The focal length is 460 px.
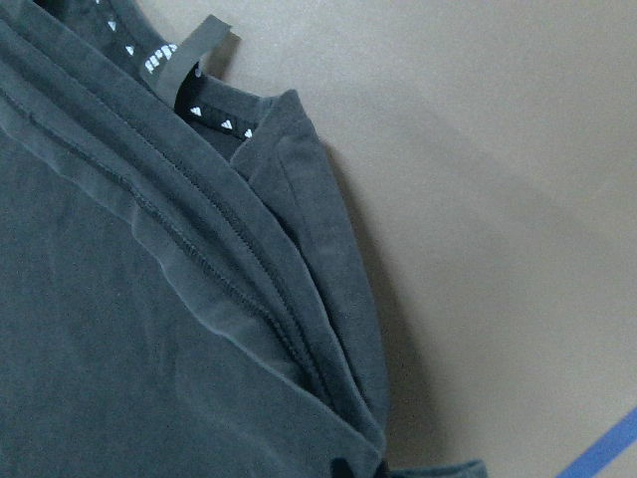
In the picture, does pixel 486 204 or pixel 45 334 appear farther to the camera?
pixel 45 334

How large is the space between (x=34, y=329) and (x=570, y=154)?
284 mm

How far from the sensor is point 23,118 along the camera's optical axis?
0.841ft

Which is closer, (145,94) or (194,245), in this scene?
(194,245)

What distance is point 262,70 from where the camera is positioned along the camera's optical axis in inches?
9.60

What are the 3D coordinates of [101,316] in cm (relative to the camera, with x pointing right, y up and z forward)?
(-11.4, -4.1, 23.9)

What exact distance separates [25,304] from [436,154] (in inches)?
9.08

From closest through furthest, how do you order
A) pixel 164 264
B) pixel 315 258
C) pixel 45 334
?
pixel 315 258 < pixel 164 264 < pixel 45 334

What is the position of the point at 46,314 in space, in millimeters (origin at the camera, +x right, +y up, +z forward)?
(-147, -41, 247)

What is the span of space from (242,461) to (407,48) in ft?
0.689

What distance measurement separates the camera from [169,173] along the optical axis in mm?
229

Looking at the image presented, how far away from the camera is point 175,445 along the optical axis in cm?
22.6

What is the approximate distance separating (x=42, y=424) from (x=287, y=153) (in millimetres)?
194

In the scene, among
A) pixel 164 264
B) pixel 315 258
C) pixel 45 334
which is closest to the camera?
pixel 315 258

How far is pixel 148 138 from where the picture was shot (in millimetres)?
236

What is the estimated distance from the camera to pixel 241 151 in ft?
0.710

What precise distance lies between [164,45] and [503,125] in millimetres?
179

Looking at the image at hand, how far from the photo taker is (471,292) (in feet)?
0.710

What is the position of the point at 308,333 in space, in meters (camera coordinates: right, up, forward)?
(-0.005, -0.040, 0.192)

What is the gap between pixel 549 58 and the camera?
209 mm

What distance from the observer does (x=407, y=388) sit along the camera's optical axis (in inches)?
8.77

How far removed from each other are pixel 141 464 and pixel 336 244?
0.152m
